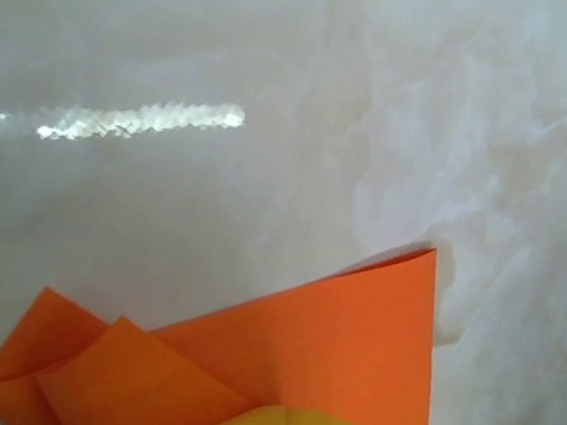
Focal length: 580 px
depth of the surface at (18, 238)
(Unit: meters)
0.062
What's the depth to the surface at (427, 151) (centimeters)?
10.9
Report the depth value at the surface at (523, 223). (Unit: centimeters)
13.9
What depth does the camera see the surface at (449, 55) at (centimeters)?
10.8
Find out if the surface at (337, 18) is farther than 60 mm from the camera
Yep
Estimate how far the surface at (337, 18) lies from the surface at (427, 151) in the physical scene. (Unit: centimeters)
3.3
